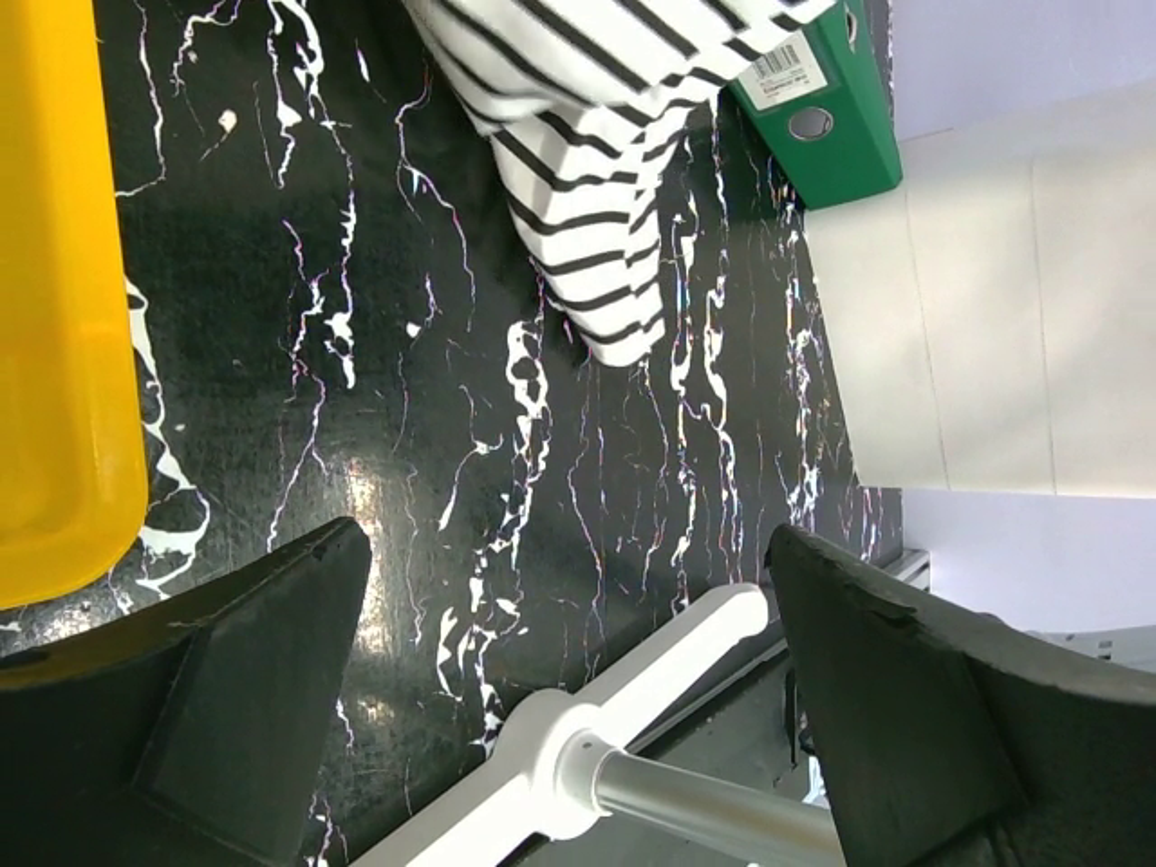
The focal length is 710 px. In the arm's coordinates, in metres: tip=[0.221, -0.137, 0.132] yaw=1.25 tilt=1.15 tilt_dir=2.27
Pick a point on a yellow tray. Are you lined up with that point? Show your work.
Yellow tray: at (74, 483)
Where the gripper would land if it went straight down: (282, 502)
Error right in the picture ≈ -0.073 m
Error up in the picture ≈ 0.010 m
Picture right, in the arm's axes = (cos(yaw), sin(yaw)) = (cos(1.25), sin(1.25)) = (0.315, 0.949)
Picture up, in the arm's axes = (-sin(yaw), cos(yaw)) = (-0.949, 0.315)
Move = error right · picture right + error up · picture up = -0.073 · (0.315, 0.949) + 0.010 · (-0.949, 0.315) = (-0.032, -0.066) m
New position = tip + move = (0.221, -0.137) + (-0.032, -0.066) = (0.189, -0.203) m
Distance to move = √((-0.032)² + (-0.066)²) = 0.073 m
Lined up (within 0.02 m)? 0.073 ≥ 0.02, so no
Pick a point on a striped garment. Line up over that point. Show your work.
Striped garment: at (660, 55)
Where the gripper would land if it went straight down: (282, 502)
Error right in the picture ≈ 0.066 m
Error up in the picture ≈ 0.141 m
Picture right, in the arm's axes = (cos(yaw), sin(yaw)) = (cos(1.25), sin(1.25)) = (0.315, 0.949)
Picture up, in the arm's axes = (-sin(yaw), cos(yaw)) = (-0.949, 0.315)
Move = error right · picture right + error up · picture up = 0.066 · (0.315, 0.949) + 0.141 · (-0.949, 0.315) = (-0.113, 0.107) m
New position = tip + move = (0.221, -0.137) + (-0.113, 0.107) = (0.108, -0.030) m
Distance to move = √((-0.113)² + 0.107²) = 0.156 m
Lined up before moving (within 0.02 m)? 0.156 ≥ 0.02, so no
